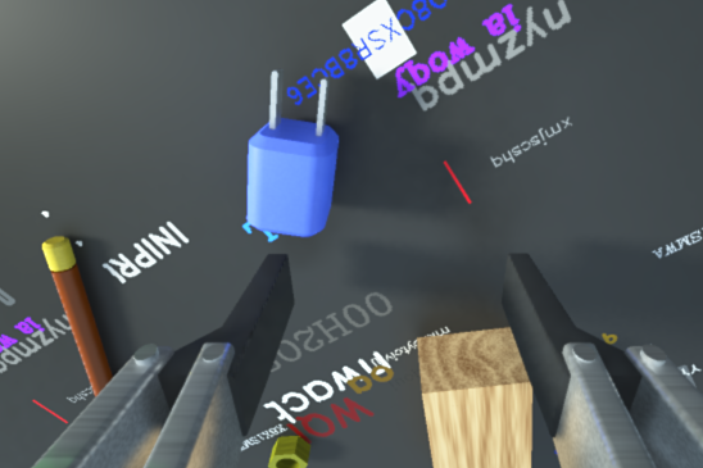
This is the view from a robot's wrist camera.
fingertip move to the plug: 0.028 meters left; 0.044 meters up; 0.011 meters back
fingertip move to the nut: 0.048 meters left; 0.101 meters down; 0.005 meters forward
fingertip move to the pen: 0.118 meters left; 0.019 meters down; 0.005 meters forward
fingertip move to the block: 0.029 meters right; 0.049 meters down; 0.011 meters back
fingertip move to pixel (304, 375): 0.040 meters left; 0.061 meters down; 0.013 meters forward
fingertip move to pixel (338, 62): 0.018 meters left; 0.068 meters up; 0.013 meters forward
